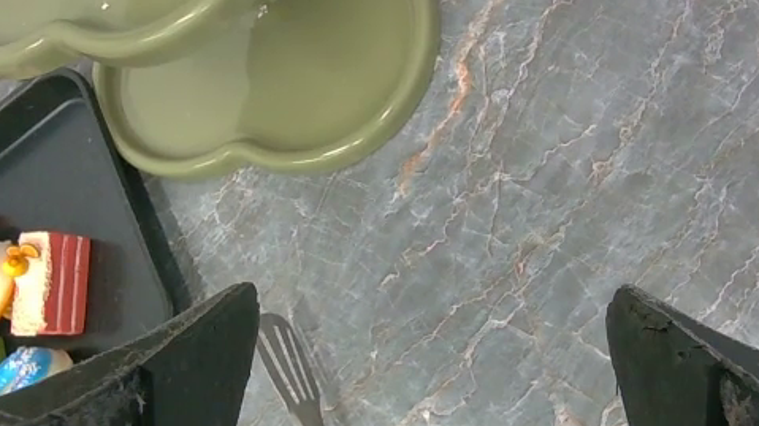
Prompt: How long is the cake slice @ <51, 292>, as best you can tell?
Response: 6.5 centimetres

Prompt: Depth reading at the cake slice @ <51, 292>?
Response: 39.5 centimetres

